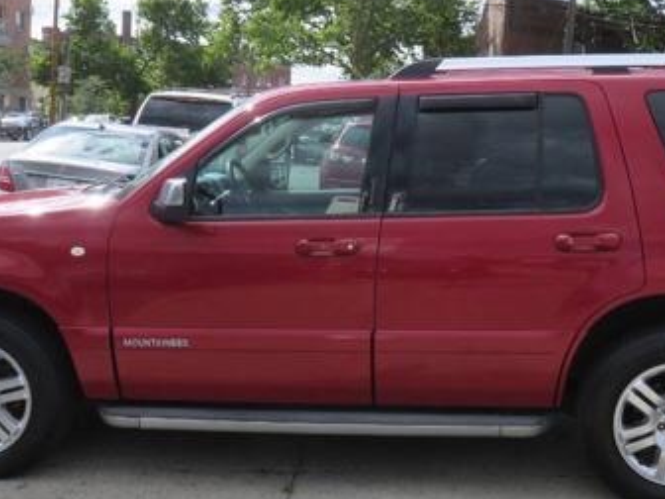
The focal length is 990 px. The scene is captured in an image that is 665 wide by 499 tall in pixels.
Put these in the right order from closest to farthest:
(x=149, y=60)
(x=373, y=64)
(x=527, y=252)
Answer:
(x=527, y=252)
(x=373, y=64)
(x=149, y=60)

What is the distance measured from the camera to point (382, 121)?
432cm

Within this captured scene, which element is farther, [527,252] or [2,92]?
[2,92]

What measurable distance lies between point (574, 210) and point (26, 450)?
2.64 m

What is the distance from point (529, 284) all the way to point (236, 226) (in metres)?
1.27

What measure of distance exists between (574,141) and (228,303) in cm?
164

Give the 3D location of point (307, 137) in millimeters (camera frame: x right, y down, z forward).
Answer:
(-111, -505, 4441)

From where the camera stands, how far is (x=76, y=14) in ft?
237

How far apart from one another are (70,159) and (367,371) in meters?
6.90

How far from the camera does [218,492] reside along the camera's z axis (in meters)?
4.44

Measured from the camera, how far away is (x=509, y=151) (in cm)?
421

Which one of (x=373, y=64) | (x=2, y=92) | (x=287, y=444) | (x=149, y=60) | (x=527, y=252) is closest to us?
(x=527, y=252)

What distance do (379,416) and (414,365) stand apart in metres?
0.28

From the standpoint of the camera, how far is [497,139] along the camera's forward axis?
167 inches

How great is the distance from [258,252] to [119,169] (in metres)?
6.27

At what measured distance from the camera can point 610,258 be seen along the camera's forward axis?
4.06 meters

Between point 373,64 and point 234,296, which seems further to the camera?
point 373,64

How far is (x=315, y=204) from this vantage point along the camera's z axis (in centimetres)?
431

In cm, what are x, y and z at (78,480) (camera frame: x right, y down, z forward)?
(-115, 105, 456)

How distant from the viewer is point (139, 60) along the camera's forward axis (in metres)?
74.7

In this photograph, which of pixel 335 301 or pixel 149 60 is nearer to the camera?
pixel 335 301

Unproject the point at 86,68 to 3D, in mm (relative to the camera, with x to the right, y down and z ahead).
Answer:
(-18045, -13296, 72690)

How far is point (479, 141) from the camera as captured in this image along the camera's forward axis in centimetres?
425
